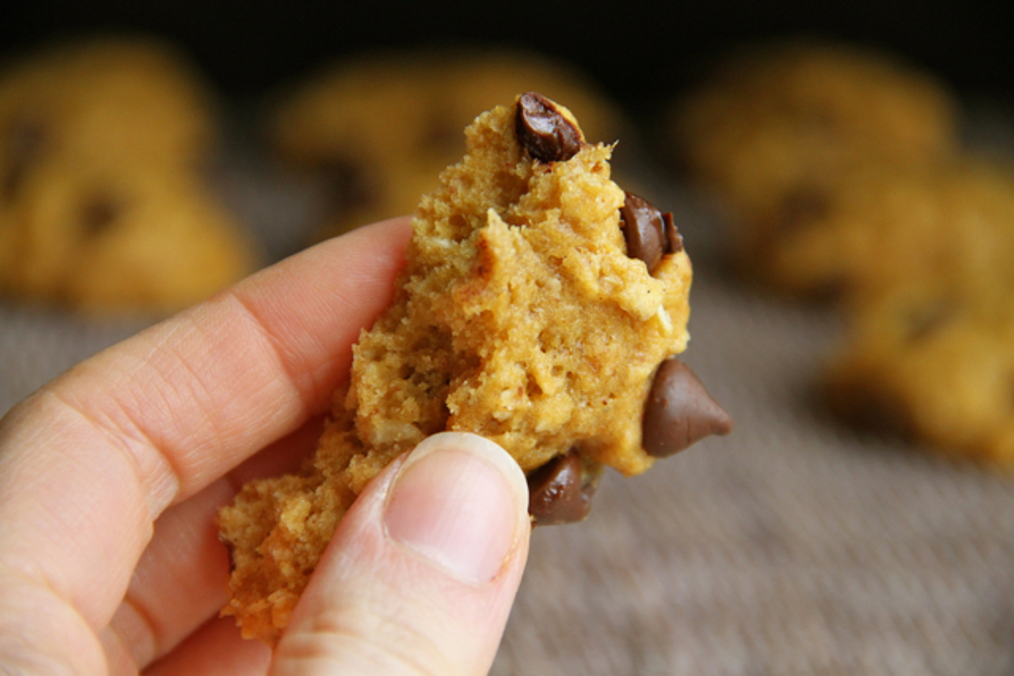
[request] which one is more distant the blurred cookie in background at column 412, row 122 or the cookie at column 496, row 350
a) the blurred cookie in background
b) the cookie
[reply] a) the blurred cookie in background
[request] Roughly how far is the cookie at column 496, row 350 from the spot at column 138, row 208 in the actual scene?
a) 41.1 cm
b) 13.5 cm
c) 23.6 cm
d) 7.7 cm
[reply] b) 13.5 cm
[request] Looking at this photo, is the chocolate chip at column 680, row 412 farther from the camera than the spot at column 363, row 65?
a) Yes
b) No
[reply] b) No
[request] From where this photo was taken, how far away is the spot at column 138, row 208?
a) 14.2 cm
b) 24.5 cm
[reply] b) 24.5 cm
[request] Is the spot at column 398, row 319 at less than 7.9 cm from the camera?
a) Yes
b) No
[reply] b) No
